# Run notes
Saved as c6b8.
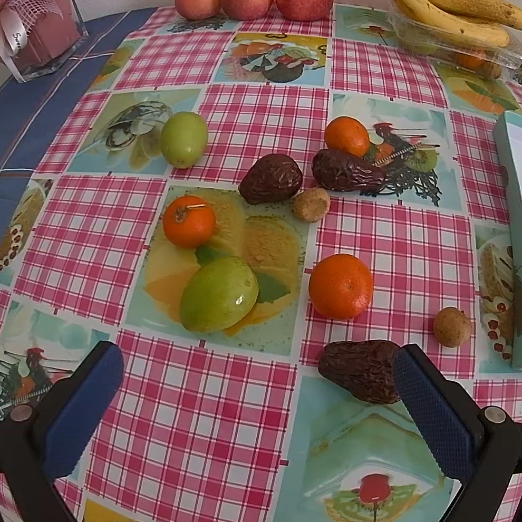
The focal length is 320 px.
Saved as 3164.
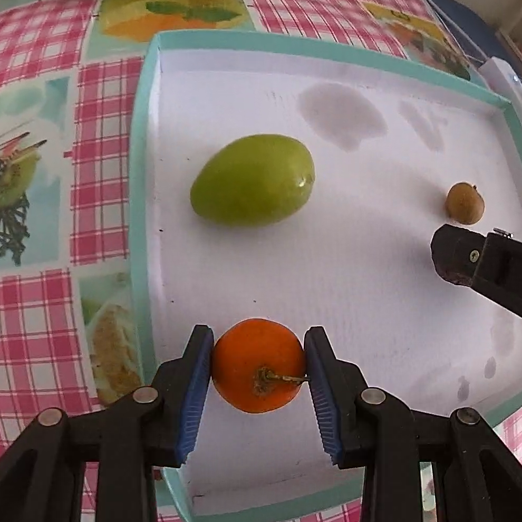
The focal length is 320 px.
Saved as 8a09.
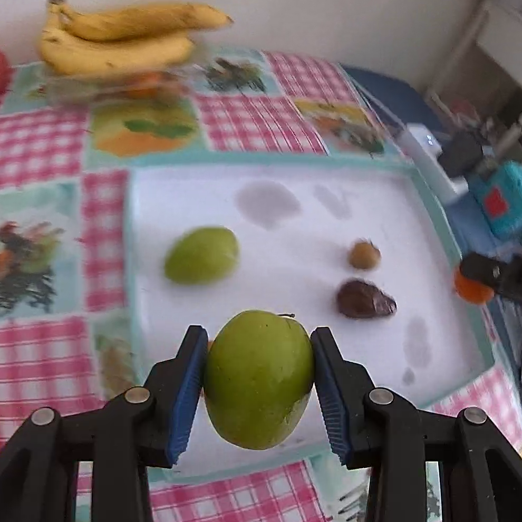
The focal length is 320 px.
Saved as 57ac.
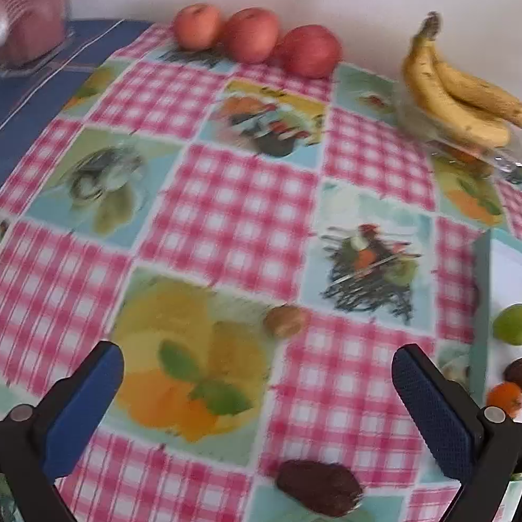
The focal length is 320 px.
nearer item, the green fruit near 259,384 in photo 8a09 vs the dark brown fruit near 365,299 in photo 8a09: the green fruit
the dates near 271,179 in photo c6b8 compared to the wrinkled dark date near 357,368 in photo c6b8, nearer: the wrinkled dark date
